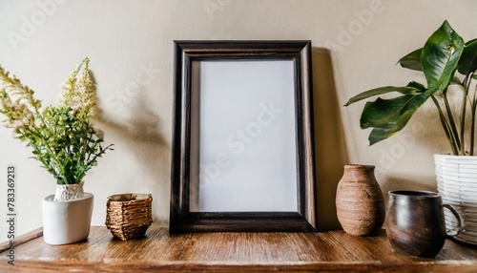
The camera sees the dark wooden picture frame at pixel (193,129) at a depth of 58.4 centimetres.
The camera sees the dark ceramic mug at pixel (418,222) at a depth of 42.5 centimetres.
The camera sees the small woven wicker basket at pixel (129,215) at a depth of 50.4 centimetres.
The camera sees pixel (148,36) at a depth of 62.1 centimetres.
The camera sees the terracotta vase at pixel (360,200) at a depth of 51.2 centimetres.
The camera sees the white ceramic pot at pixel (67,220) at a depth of 49.1 centimetres.
